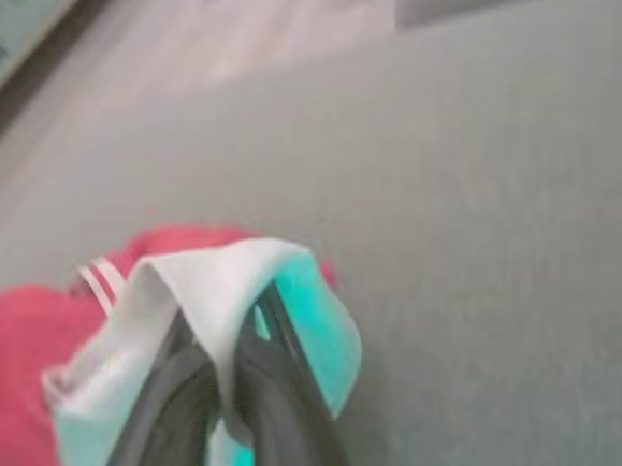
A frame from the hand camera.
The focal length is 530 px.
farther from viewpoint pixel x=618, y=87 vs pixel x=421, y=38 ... Pixel x=421, y=38
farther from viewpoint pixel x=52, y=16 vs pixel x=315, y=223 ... Pixel x=52, y=16
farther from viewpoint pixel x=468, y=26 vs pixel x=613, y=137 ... Pixel x=468, y=26
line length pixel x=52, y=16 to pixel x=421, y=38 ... 232.3 centimeters
